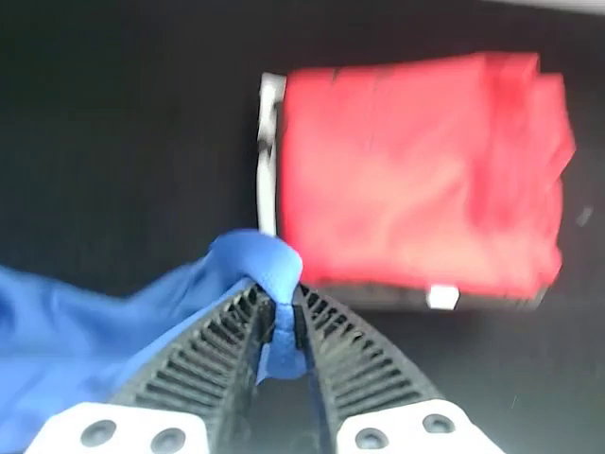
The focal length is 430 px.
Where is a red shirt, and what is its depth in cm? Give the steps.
Position in the image: (416, 189)
Opposite edges: (257, 200), (562, 173)
Size in pixels = √((562 - 257)² + (200 - 173)²) = 306 px
Real size ≈ 19.3 cm
Distance from the camera = focal length × real size / size in pixels = 430 × 19.3 / 306 = 27.1 cm
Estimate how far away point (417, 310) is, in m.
0.302
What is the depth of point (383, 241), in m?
0.233
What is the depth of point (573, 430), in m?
0.294
